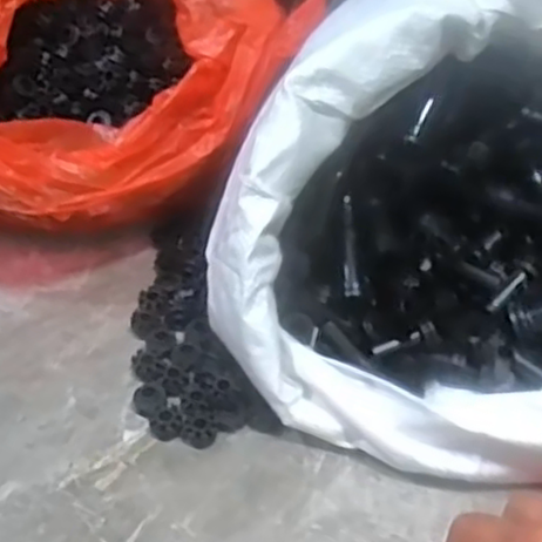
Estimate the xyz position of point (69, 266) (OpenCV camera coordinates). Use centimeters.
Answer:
(-13.8, -0.3, 55.2)

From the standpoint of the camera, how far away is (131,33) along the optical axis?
0.61 m

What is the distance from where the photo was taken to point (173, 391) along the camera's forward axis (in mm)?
461

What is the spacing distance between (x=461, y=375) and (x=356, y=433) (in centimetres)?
7.5

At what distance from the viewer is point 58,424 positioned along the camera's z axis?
454 mm

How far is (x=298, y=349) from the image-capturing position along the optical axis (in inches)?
17.24

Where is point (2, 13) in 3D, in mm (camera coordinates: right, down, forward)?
(-180, -173, 549)

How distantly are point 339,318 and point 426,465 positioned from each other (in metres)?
0.10

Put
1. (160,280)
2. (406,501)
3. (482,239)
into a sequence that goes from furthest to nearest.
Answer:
(160,280), (482,239), (406,501)

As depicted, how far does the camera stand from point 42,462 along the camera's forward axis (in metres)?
0.43

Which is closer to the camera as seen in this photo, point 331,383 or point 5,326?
point 331,383

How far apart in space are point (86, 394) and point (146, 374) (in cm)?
3.7

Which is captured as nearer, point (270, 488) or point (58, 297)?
point (270, 488)

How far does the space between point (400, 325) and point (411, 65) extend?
14.2 centimetres

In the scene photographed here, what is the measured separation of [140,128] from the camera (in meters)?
0.52

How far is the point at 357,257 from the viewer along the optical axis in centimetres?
47.0

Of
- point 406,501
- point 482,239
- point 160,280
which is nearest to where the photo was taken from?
point 406,501

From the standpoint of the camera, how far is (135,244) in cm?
56.7

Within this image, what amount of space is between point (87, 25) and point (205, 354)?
28.4 centimetres

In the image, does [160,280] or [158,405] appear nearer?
[158,405]

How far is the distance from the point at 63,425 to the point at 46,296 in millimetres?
110

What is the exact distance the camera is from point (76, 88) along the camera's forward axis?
1.920 ft

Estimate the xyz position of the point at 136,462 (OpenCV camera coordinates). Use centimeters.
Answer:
(-7.4, 10.5, 43.7)
